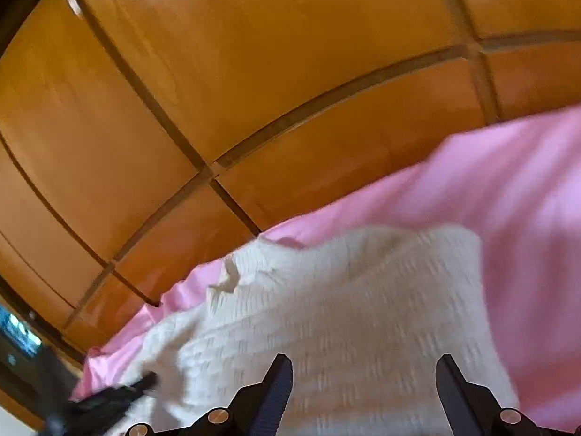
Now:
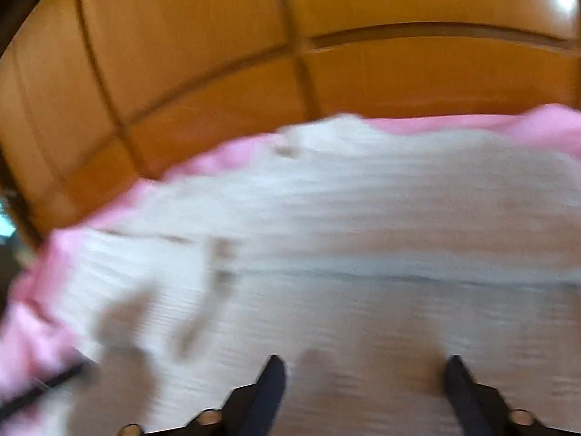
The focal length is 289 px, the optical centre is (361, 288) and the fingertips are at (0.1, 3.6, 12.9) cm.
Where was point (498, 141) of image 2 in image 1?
[381, 239]
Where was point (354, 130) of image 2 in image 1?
[267, 255]
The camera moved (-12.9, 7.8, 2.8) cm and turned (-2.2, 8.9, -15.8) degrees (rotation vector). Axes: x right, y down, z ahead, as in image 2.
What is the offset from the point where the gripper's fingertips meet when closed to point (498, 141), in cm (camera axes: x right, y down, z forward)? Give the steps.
Match in image 1: (381, 239)
Lens distortion: too large to triangulate
Depth by eye ≈ 21.9 cm
Right of the camera ≈ 12.6 cm
Down from the camera ≈ -13.5 cm
From the fingertips = (right, down, depth) - fingertips = (12.6, -13.5, 21.9) - (0.1, 3.6, 12.9) = (12.5, -17.1, 9.0) cm
Between the fingers? no
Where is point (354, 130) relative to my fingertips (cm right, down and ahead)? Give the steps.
Match in image 1: (267, 255)
Lens distortion: large, but it has little effect on this depth
With the camera's turn undone = (267, 255) rotated by (2.2, -8.9, 15.8) degrees = (229, 209)
Parallax in x = 229 - 354 = -125 px
Pixels from centre = 229 - 361 = -132 px
Depth = (focal length · move right - pixels from centre · move ahead) / parallax = (289 · (-12.9) - (-132) · 2.8) / (-125) = (-3728.1 - (-369.6)) / (-125) = -3358.5 / (-125) = 26.9 cm
Right of the camera ≈ -0.8 cm
Down from the camera ≈ -16.5 cm
From the fingertips = (right, down, depth) - fingertips = (-0.8, -16.5, 26.9) - (0.1, 3.6, 12.9) = (-0.9, -20.1, 14.0) cm
Between the fingers? no
